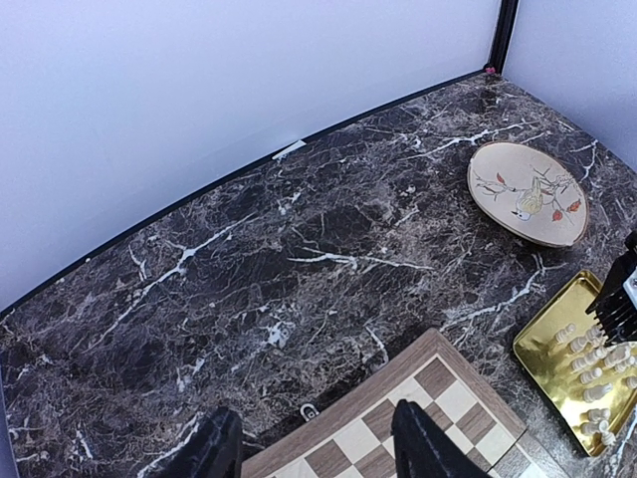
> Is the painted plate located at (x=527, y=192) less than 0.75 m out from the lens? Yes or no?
yes
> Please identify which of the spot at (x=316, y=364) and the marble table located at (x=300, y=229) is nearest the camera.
the spot at (x=316, y=364)
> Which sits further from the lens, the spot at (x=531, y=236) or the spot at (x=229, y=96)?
the spot at (x=229, y=96)
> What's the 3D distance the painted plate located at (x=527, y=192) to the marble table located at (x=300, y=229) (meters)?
0.329 m
